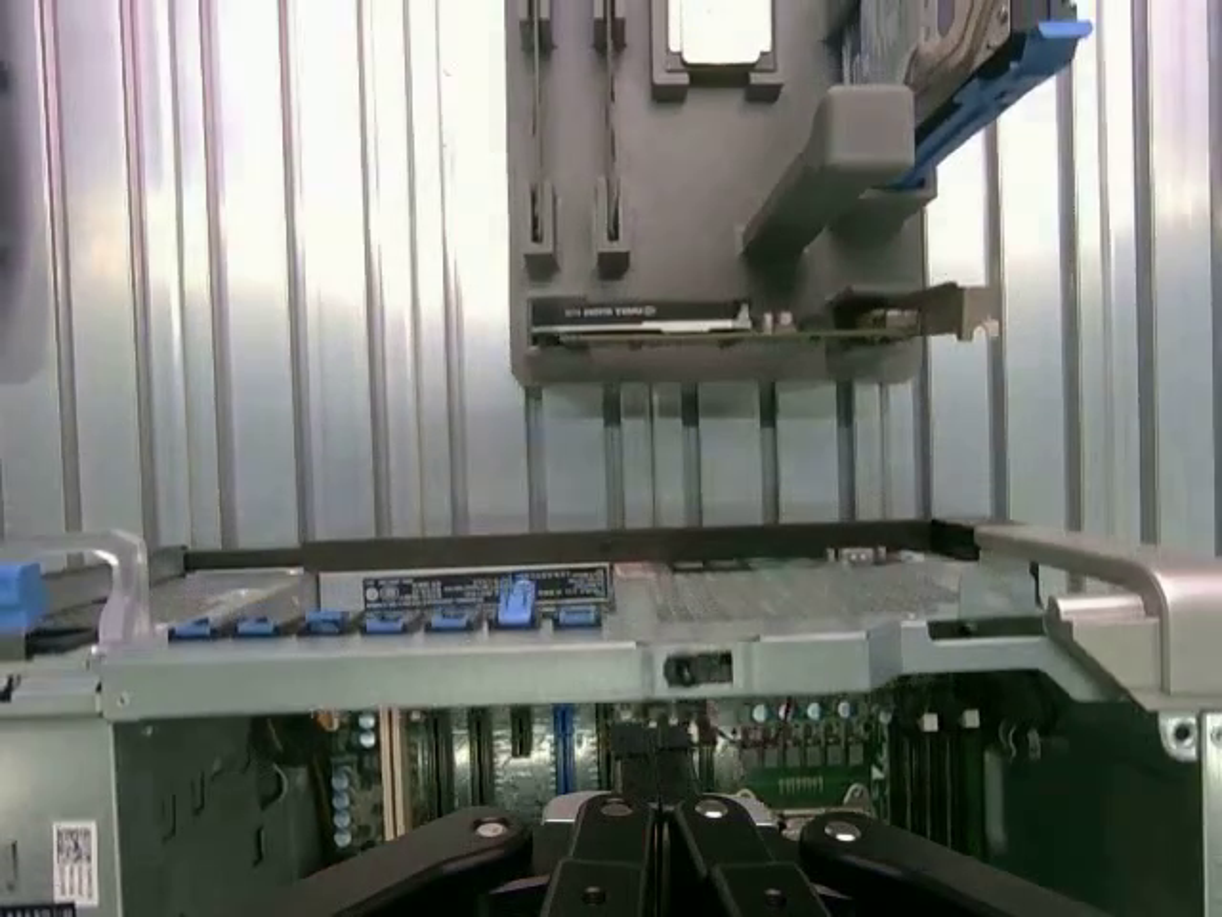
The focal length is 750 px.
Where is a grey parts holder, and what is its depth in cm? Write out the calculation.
Pixel: (707, 228)
Endpoints: (510, 192), (931, 187)
Apparent size = √((931 - 510)² + (192 - 187)²) = 421 px
True size ≈ 19.8 cm
Distance from the camera = focal length × true size / apparent size = 750 × 19.8 / 421 = 35.3 cm
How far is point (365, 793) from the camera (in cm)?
36.7
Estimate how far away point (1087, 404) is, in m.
0.390
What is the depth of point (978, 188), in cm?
39.0
